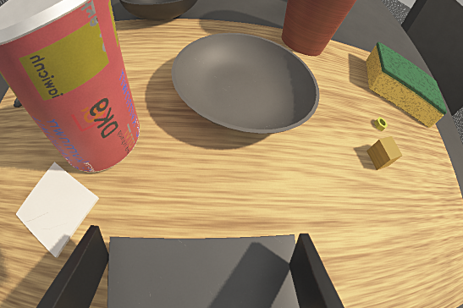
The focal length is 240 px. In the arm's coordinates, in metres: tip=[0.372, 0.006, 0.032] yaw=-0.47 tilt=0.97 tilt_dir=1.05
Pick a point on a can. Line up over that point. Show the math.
Can: pixel (67, 67)
Spot straight below the gripper: (196, 252)
Offset right in the picture: about -0.061 m
Offset up in the picture: about 0.060 m
Picture right, in the arm's axes = (cos(yaw), sin(yaw)) = (cos(-0.47), sin(-0.47)) = (0.892, -0.453)
Picture up, in the arm's axes = (-sin(yaw), cos(yaw)) = (0.453, 0.892)
Move = offset right * picture right + offset up * picture up = -0.061 * (0.892, -0.453) + 0.060 * (0.453, 0.892) = (-0.027, 0.081) m
New position = tip + move = (0.372, 0.006) + (-0.027, 0.081) = (0.345, 0.087) m
Distance to move = sqrt((-0.027)^2 + 0.081^2) = 0.085 m
Lined up to begin with (within 0.02 m)? 0.085 >= 0.02, so no
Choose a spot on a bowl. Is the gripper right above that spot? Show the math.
Bowl: pixel (245, 83)
Spot straight below the gripper: (196, 252)
Offset right in the picture: about 0.036 m
Offset up in the picture: about 0.150 m
Picture right, in the arm's axes = (cos(yaw), sin(yaw)) = (cos(-0.47), sin(-0.47)) = (0.892, -0.453)
Picture up, in the arm's axes = (-sin(yaw), cos(yaw)) = (0.453, 0.892)
Move = offset right * picture right + offset up * picture up = 0.036 * (0.892, -0.453) + 0.150 * (0.453, 0.892) = (0.100, 0.117) m
New position = tip + move = (0.372, 0.006) + (0.100, 0.117) = (0.472, 0.123) m
Distance to move = sqrt(0.100^2 + 0.117^2) = 0.154 m
Lined up (within 0.02 m)? 0.154 >= 0.02, so no
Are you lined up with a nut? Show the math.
Nut: pixel (380, 124)
Spot straight below the gripper: (196, 252)
Offset right in the picture: about 0.178 m
Offset up in the picture: about 0.125 m
Picture right, in the arm's axes = (cos(yaw), sin(yaw)) = (cos(-0.47), sin(-0.47)) = (0.892, -0.453)
Picture up, in the arm's axes = (-sin(yaw), cos(yaw)) = (0.453, 0.892)
Move = offset right * picture right + offset up * picture up = 0.178 * (0.892, -0.453) + 0.125 * (0.453, 0.892) = (0.215, 0.031) m
New position = tip + move = (0.372, 0.006) + (0.215, 0.031) = (0.587, 0.037) m
Distance to move = sqrt(0.215^2 + 0.031^2) = 0.217 m
Lined up (within 0.02 m)? 0.217 >= 0.02, so no
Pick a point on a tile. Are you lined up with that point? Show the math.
Tile: pixel (56, 208)
Spot straight below the gripper: (196, 252)
Offset right in the picture: about -0.103 m
Offset up in the picture: about 0.023 m
Picture right, in the arm's axes = (cos(yaw), sin(yaw)) = (cos(-0.47), sin(-0.47)) = (0.892, -0.453)
Picture up, in the arm's axes = (-sin(yaw), cos(yaw)) = (0.453, 0.892)
Move = offset right * picture right + offset up * picture up = -0.103 * (0.892, -0.453) + 0.023 * (0.453, 0.892) = (-0.081, 0.067) m
New position = tip + move = (0.372, 0.006) + (-0.081, 0.067) = (0.291, 0.073) m
Distance to move = sqrt((-0.081)^2 + 0.067^2) = 0.105 m
Lined up (within 0.02 m)? 0.105 >= 0.02, so no
